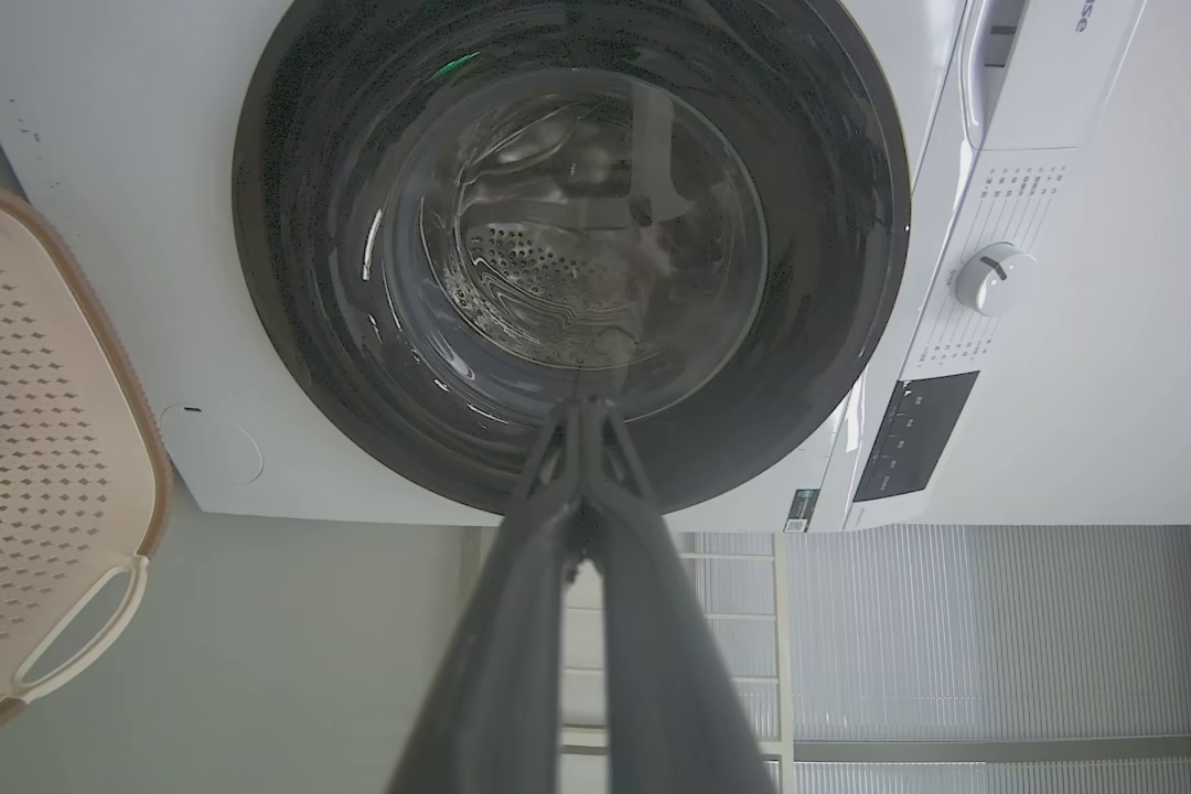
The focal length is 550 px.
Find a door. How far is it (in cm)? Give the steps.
Location: (333, 321)
Edges: (239, 257), (905, 257)
Size in the image = 905 - 239 = 666 px
Physical size ≈ 49.4 cm
Depth = focal length × physical size / size in the image = 550 × 49.4 / 666 = 40.8 cm
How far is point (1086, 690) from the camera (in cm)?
166.8
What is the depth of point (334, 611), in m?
0.99
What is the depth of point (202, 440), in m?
0.57
